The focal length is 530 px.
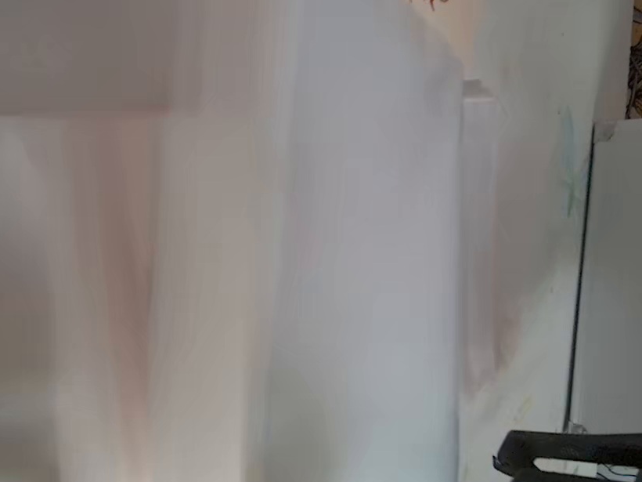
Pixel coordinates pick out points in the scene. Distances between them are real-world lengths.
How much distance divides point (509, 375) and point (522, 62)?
179 millimetres

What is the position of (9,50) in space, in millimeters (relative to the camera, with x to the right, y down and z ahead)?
(-60, -34, 101)

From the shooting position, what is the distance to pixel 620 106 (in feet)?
1.675

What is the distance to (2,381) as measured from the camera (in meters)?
0.103

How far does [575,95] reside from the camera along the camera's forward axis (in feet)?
1.294

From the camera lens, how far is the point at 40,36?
0.345ft

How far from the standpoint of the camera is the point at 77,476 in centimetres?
11.5

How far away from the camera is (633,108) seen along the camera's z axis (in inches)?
22.54

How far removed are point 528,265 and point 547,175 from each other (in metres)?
0.061

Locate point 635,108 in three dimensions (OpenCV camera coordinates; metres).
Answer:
(0.330, -0.129, 0.572)

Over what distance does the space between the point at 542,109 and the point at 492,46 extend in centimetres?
8.9

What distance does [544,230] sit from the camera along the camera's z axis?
370mm

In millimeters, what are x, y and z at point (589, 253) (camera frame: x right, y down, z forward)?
(222, 10, 442)

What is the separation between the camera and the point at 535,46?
12.86 inches

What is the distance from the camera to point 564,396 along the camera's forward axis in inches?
17.36

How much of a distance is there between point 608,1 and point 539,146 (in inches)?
7.21

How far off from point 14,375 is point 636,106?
0.630m
